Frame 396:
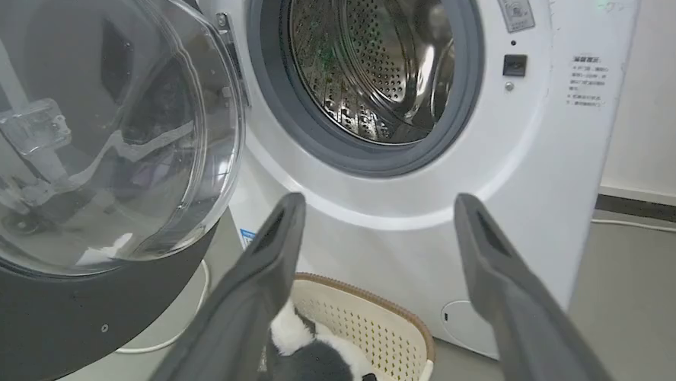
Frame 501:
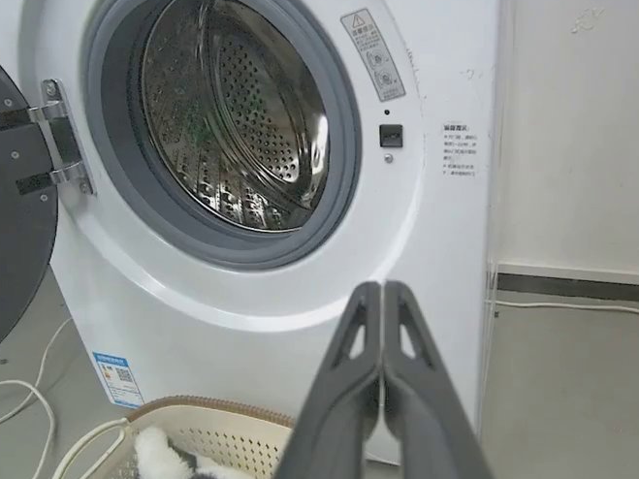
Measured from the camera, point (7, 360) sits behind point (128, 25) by 18.3 inches.
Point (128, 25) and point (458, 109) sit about 15.0 inches from each other.
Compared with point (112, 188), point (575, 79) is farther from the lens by 6.9 inches.
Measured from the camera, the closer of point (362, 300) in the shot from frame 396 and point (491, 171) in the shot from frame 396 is point (491, 171) in the shot from frame 396.
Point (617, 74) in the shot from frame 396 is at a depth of 12.6 inches.
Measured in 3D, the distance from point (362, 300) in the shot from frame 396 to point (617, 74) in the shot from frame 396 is 16.8 inches.
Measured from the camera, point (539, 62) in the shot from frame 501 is 33.1 inches away.
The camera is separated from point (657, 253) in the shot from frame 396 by 28.5 inches.
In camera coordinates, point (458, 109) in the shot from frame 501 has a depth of 16.8 inches.
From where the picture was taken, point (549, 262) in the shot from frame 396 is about 17.2 inches away.
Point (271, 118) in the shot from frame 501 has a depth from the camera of 34.4 inches.
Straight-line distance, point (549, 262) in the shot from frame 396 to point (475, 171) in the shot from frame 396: 5.7 inches.
